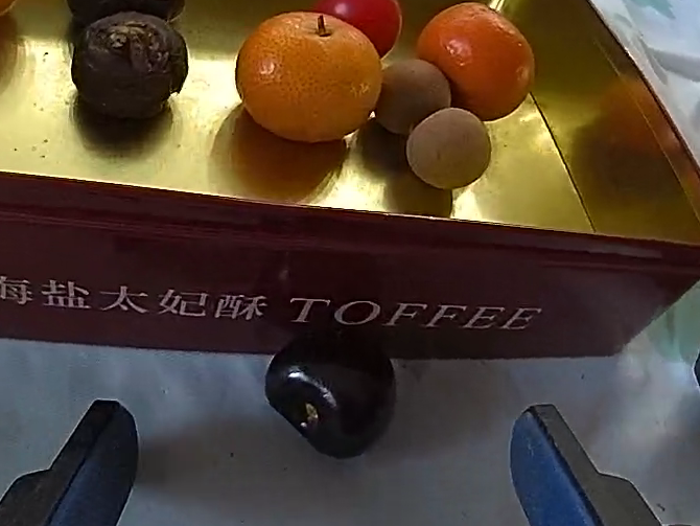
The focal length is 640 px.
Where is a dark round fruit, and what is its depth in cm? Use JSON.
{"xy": [333, 402], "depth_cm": 12.3}
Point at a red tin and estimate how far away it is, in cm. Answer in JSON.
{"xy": [154, 292], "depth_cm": 11.8}
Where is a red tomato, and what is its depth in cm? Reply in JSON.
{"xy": [363, 6], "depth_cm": 20.4}
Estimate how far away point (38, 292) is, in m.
0.114
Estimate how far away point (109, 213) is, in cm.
10.0
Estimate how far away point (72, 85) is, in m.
0.178
